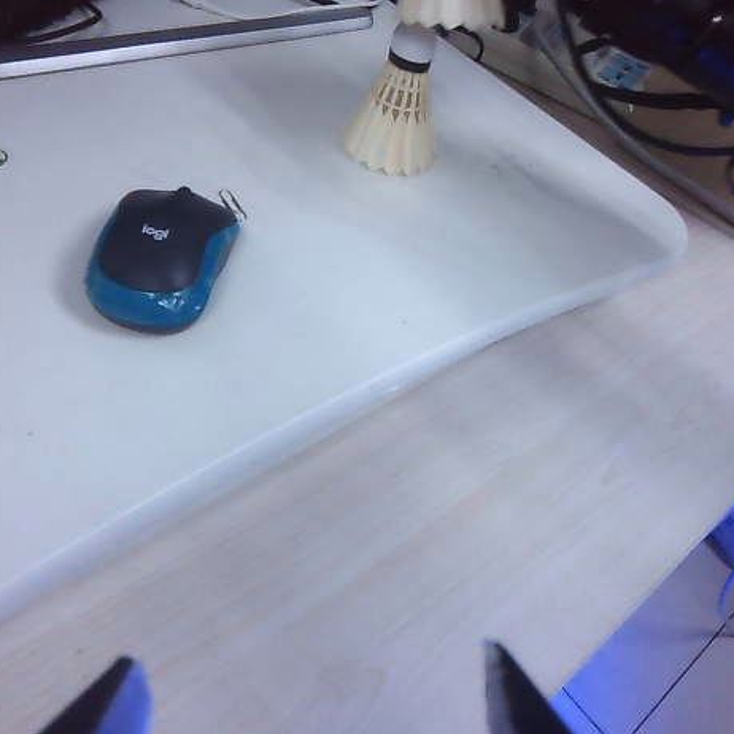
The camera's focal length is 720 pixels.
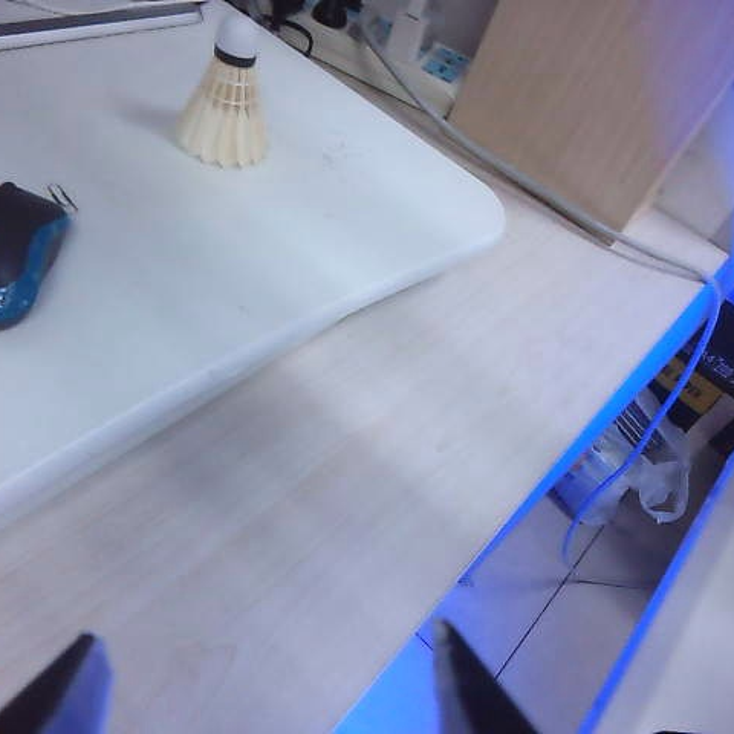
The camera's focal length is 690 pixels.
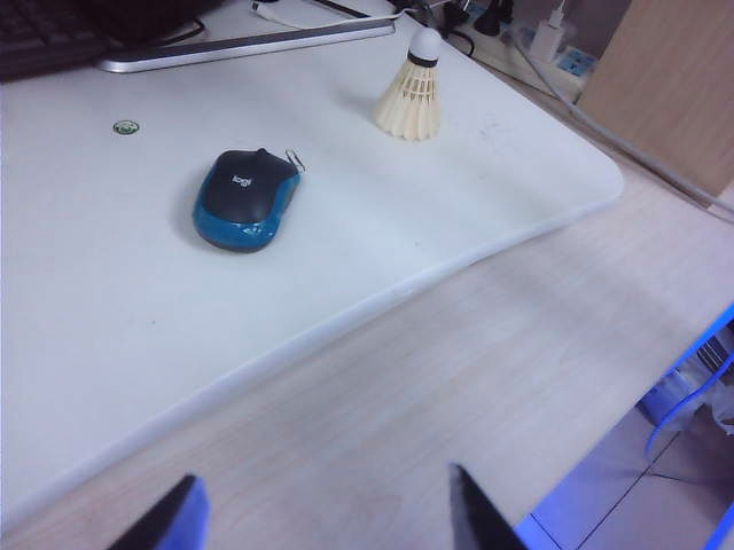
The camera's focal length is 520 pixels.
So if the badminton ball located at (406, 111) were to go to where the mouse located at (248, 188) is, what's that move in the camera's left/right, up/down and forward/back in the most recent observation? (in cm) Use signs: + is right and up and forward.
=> (-10.7, -8.7, -12.0)
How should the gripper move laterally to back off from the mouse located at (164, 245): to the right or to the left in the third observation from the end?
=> right
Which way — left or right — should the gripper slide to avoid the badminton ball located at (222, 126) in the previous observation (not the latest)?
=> right
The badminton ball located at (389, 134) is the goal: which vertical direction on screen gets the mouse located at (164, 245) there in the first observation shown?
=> up
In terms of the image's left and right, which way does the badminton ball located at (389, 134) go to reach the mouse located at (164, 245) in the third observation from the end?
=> left
